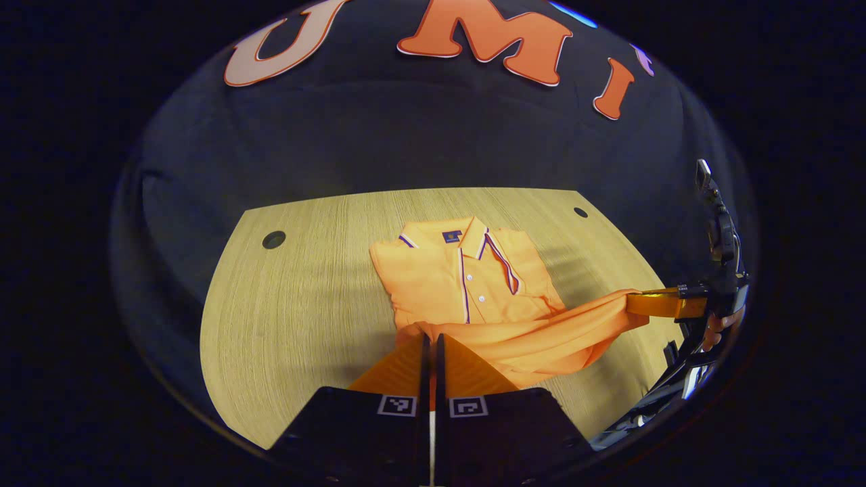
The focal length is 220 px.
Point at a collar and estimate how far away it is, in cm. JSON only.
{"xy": [422, 234], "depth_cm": 42.0}
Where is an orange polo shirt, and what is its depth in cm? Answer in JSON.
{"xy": [461, 271], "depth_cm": 35.6}
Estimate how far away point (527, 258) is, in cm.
39.2
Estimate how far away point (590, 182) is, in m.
0.657
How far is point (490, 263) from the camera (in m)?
0.382
